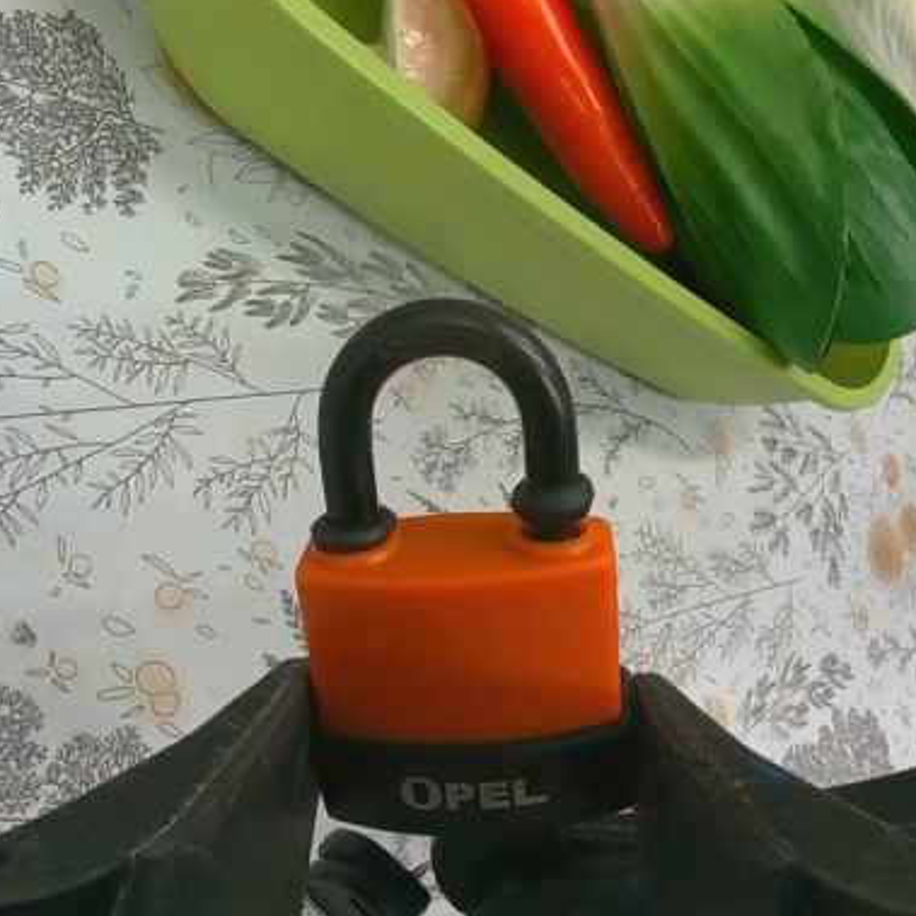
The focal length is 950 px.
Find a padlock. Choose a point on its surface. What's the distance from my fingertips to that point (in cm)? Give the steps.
Where the fingertips would meet: at (475, 694), depth ~ 14.9 cm
Padlock: at (462, 632), depth ~ 12.0 cm
Ahead = object depth - fingertip depth = 12.0 - 14.9 = -2.9 cm
Right of the fingertips ~ -0.1 cm
Down from the fingertips ~ -1.1 cm
Distance = sqrt(ahead**2 + right**2 + down**2) = sqrt((-2.9)**2 + (-0.1)**2 + (-1.1)**2) = 3.1 cm
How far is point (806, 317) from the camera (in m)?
0.32
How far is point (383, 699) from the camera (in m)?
0.13
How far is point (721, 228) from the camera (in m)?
0.32
